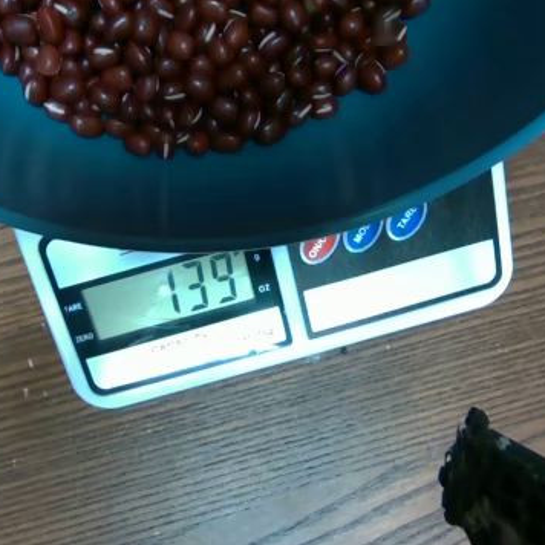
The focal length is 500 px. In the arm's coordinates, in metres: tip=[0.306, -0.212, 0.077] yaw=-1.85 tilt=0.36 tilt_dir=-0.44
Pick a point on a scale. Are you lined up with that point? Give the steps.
Scale: at (170, 320)
Spot straight below the gripper: (210, 355)
Offset right in the image ≈ -0.013 m
Offset up in the image ≈ 0.012 m
Image right, in the arm's axes = (cos(yaw), sin(yaw)) = (cos(-1.85), sin(-1.85)) = (-0.276, -0.961)
Image up, in the arm's axes = (-sin(yaw), cos(yaw)) = (0.961, -0.276)
Move = offset right * image right + offset up * image up = -0.013 * (-0.276, -0.961) + 0.012 * (0.961, -0.276) = (0.015, 0.009) m
New position = tip + move = (0.306, -0.212) + (0.015, 0.009) = (0.321, -0.203) m
Length of the move = sqrt(0.015^2 + 0.009^2) = 0.017 m
Lined up (within 0.02 m)? 0.017 < 0.02, so yes
